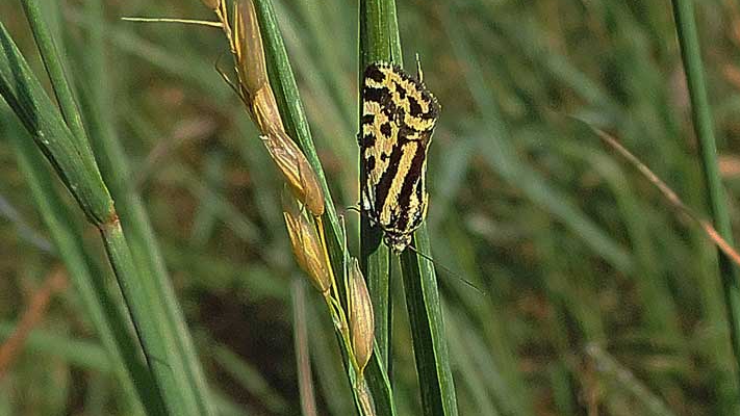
### What depth would a depth sensor at the camera report for the tan grass husk located at (x=359, y=315)? Reply in plain English.
Its depth is about 9.2 centimetres.

### Is the moth located at (x=396, y=150) more than 19 centimetres from where the picture was taken? (Y/N)
N.

### Based on this photo, what's the distance between the tan grass husk located at (x=359, y=315) and the moth located at (x=396, y=150)? Reply in plain English.
Somewhere around 1.4 centimetres.

### Please compute the straight-line distance between the point at (x=373, y=71) and the point at (x=372, y=216). Reply in plain English.
I'd say 1.1 centimetres.

### Give the depth of the point at (x=372, y=216) relative to the camera. Reply in plain English.
Approximately 10.3 centimetres.

